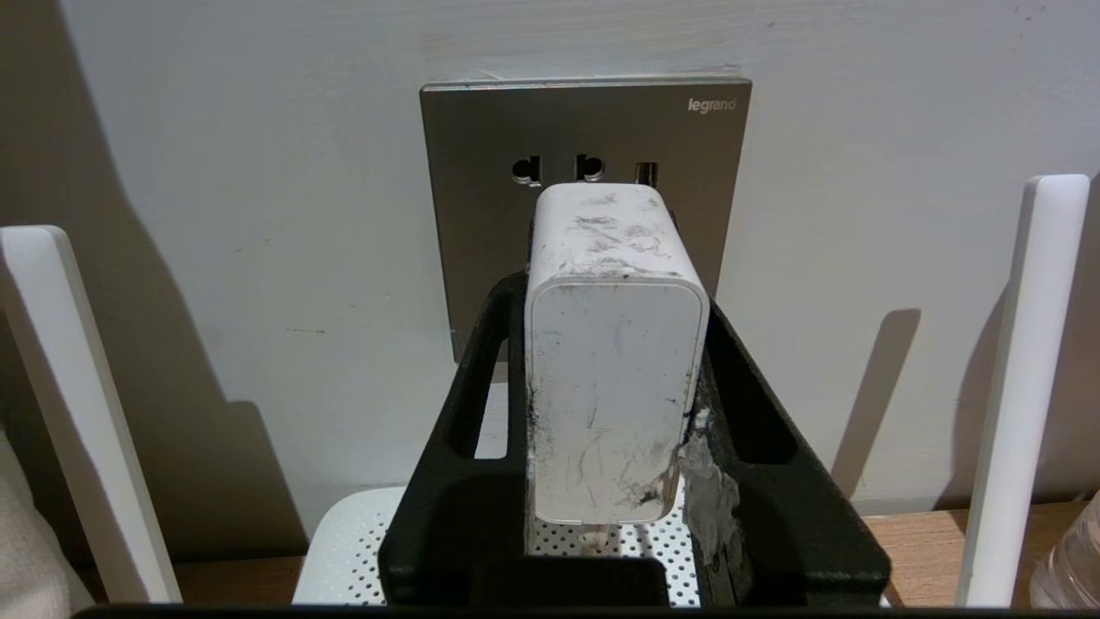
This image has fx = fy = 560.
the wall socket range from camera (millimeters): 156
the router range from camera (millimeters): 208
the adapter range from camera (millimeters): 95
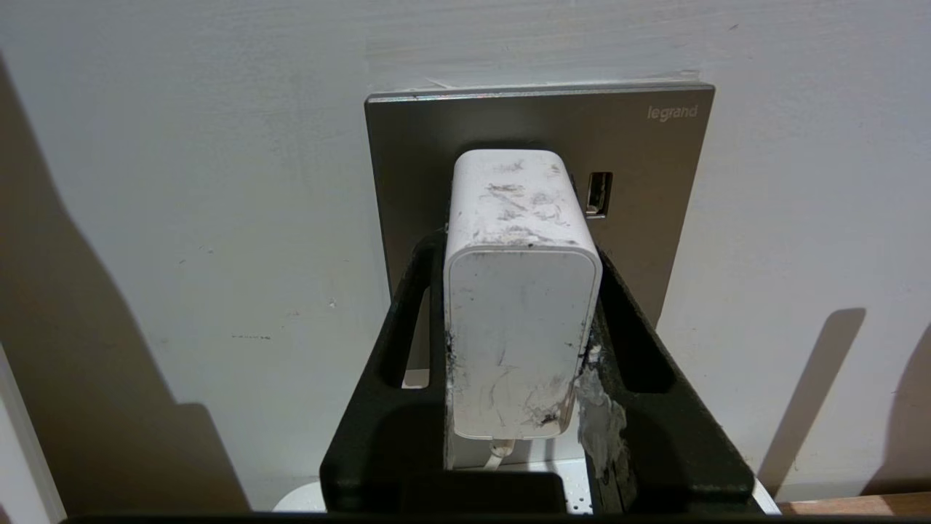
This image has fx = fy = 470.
the grey wall socket range from camera (millimeters): 121
the white adapter range from camera (millimeters): 93
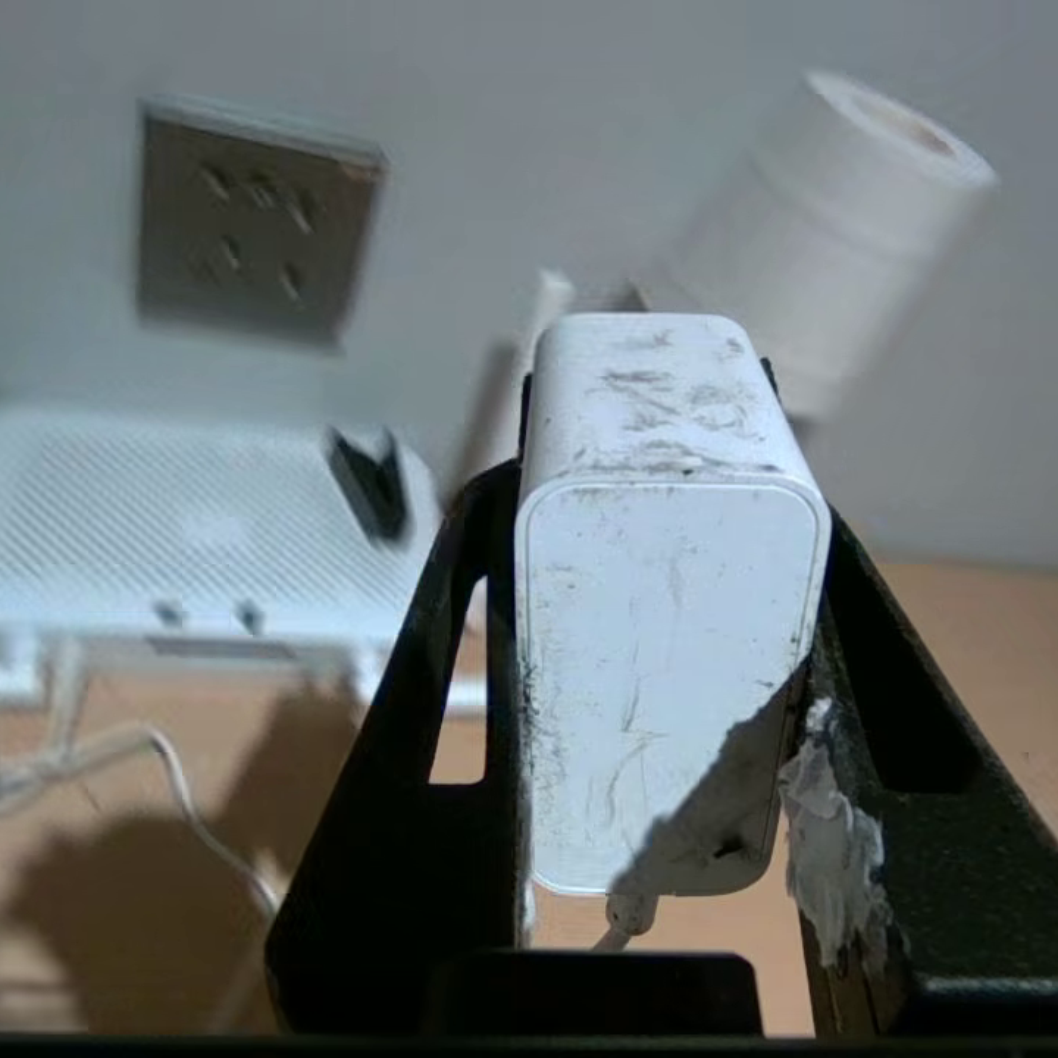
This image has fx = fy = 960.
the scuffed white block range from camera (millimeters): 94
the socket range from camera (millimeters): 368
